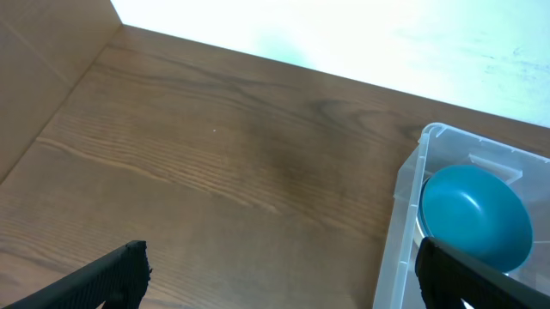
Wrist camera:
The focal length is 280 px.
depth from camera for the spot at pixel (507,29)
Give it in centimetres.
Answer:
46.6
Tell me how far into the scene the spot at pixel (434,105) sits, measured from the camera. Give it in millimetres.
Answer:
637
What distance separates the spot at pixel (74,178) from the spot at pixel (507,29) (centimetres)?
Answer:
81.2
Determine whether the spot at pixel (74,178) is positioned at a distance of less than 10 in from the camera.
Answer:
no
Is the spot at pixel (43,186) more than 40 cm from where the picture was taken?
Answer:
yes
